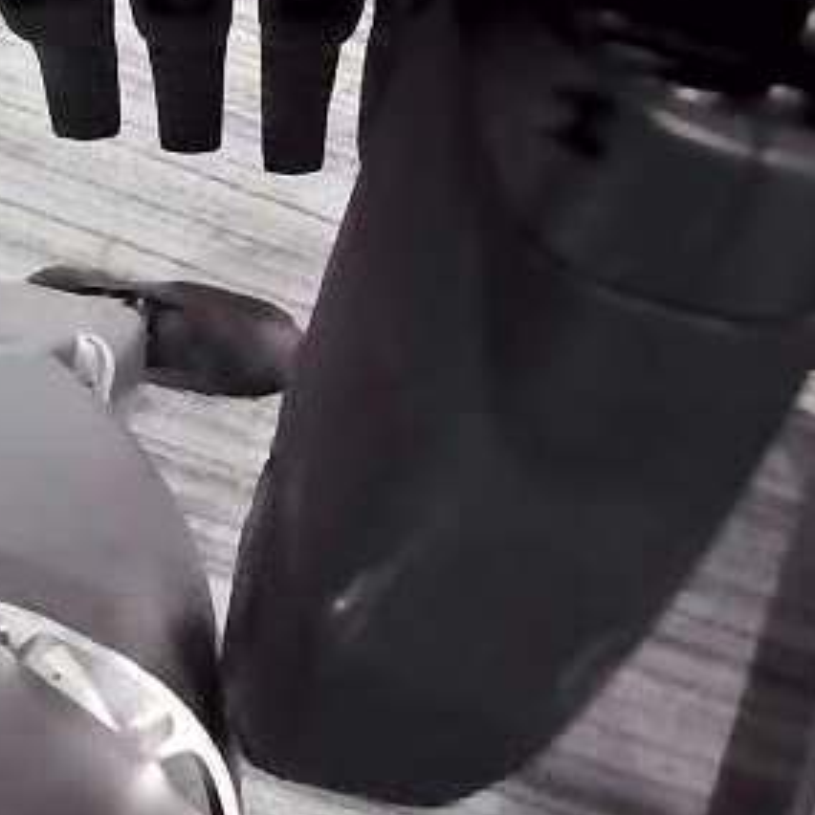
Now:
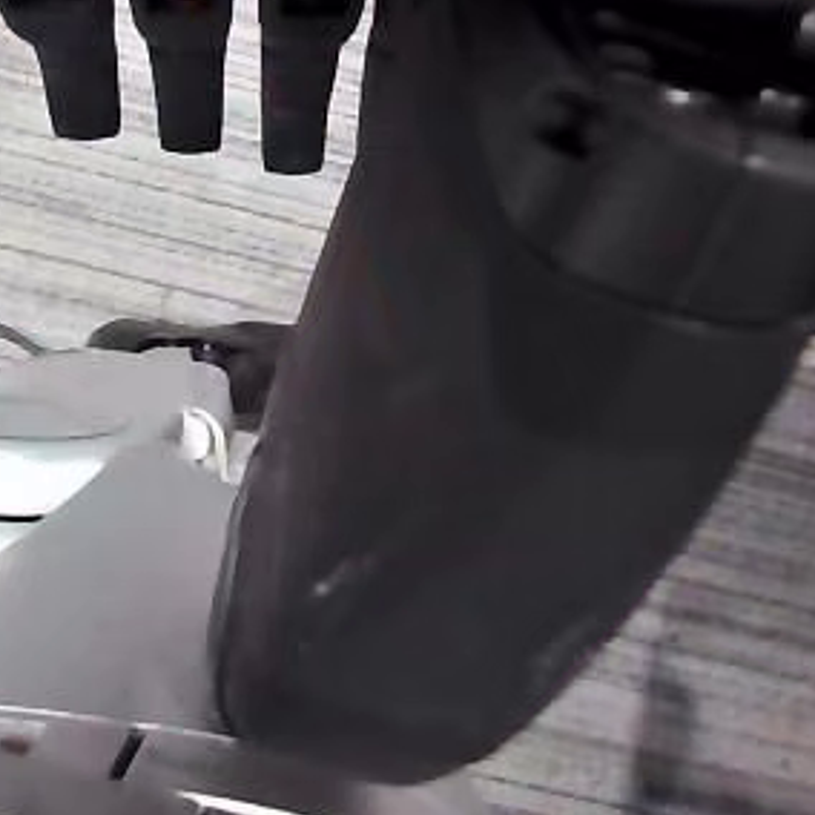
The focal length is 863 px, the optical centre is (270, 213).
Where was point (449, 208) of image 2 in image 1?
[466, 214]
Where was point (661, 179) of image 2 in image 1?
[673, 177]
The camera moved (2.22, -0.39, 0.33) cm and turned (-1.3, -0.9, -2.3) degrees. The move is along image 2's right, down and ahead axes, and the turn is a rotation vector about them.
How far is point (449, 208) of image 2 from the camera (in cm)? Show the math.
Same point in image 1: (466, 214)
Lens distortion: small
With the camera's turn undone = (466, 214) rotated by (1.3, 0.9, 2.3) degrees = (481, 203)
Parallax in x = 481 - 449 = 32 px
Pixels from centre = 481 - 270 = 211 px
Depth = (focal length * move right - pixels from centre * move ahead) / parallax = (863 * 2.22 - 211 * 0.33) / 32 = (1915.86 - 69.63) / 32 = 1846.23 / 32 = 57.7 cm
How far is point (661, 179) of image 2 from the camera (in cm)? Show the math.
Same point in image 1: (673, 177)
Lens distortion: small
With the camera's turn undone = (673, 177) rotated by (1.3, 0.9, 2.3) degrees = (692, 174)
Parallax in x = 692 - 661 = 31 px
Pixels from centre = 692 - 270 = 422 px
Depth = (focal length * move right - pixels from centre * move ahead) / parallax = (863 * 2.22 - 422 * 0.33) / 31 = (1915.86 - 139.26) / 31 = 1776.6 / 31 = 57.3 cm
